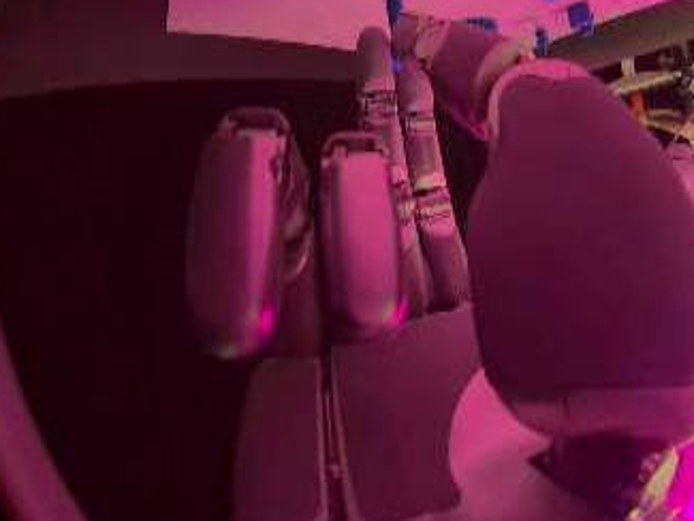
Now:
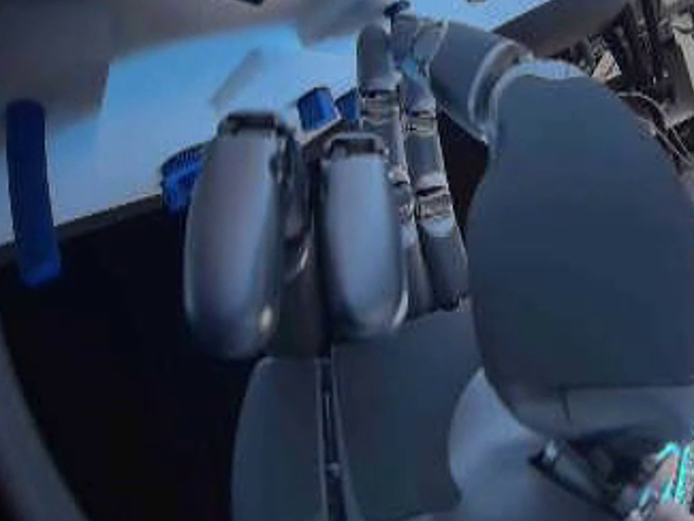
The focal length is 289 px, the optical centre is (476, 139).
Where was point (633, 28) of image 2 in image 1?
out of view
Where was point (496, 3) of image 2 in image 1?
out of view
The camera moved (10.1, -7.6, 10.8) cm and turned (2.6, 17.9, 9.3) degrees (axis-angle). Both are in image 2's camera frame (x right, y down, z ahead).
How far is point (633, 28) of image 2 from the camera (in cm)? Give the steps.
In image 1: out of view, so can't triangulate
Depth by eye ~ 50.9 cm
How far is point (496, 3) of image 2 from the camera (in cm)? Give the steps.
In image 1: out of view, so can't triangulate
Depth by eye ~ 18.9 cm
